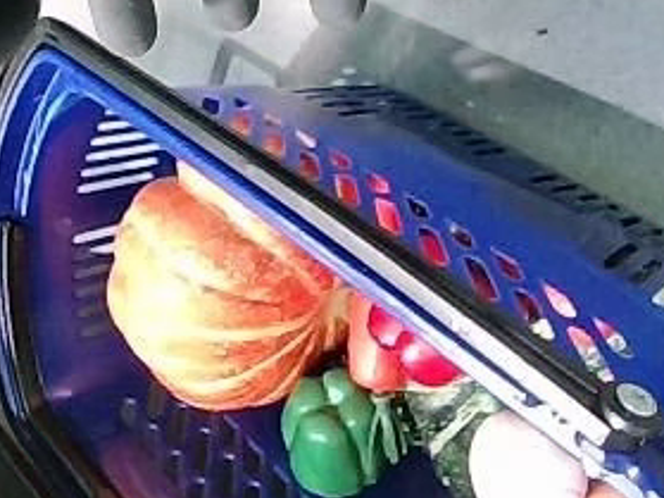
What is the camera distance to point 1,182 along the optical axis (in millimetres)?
500

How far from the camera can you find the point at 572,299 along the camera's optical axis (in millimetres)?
351

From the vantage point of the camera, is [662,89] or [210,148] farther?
[662,89]

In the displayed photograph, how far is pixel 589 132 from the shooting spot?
2.067 ft

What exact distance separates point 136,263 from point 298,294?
0.108 metres

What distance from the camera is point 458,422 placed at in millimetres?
536

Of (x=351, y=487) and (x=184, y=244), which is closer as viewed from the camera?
(x=184, y=244)

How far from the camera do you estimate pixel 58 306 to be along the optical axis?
0.572m

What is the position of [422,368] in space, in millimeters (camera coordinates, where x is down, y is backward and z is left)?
(69, -457, -52)

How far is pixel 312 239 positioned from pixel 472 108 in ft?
1.353

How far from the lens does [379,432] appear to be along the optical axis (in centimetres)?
53.9

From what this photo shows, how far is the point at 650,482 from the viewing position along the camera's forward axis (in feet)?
0.840

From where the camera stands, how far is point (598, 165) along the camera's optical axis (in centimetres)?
63.5

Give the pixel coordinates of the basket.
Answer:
(508, 256)

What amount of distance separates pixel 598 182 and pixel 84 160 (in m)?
0.413

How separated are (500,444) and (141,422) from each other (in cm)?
27.5

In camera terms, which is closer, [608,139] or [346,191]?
[346,191]

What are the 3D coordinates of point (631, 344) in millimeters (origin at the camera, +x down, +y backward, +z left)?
(39, -331, -125)
